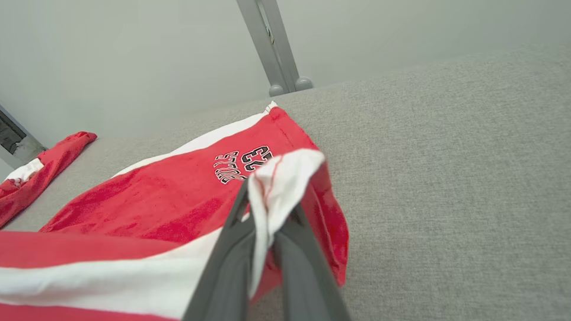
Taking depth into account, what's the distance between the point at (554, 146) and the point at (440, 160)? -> 0.075 meters
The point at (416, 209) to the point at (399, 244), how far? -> 0.031 meters
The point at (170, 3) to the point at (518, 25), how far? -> 0.693 meters
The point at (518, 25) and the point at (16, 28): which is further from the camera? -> the point at (16, 28)
